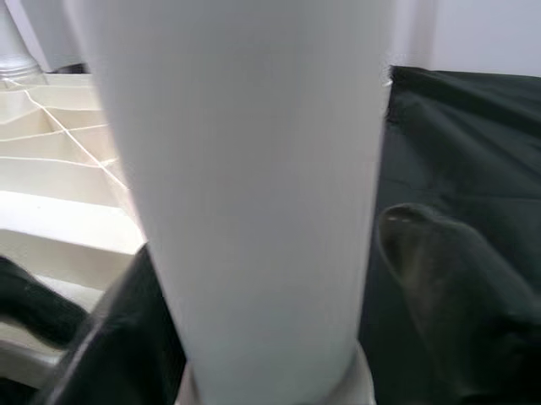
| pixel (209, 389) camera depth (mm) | 66 |
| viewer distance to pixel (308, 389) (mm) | 65 |
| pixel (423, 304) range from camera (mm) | 71 |
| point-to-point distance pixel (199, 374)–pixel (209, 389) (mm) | 4 |
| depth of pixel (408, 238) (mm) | 81 |
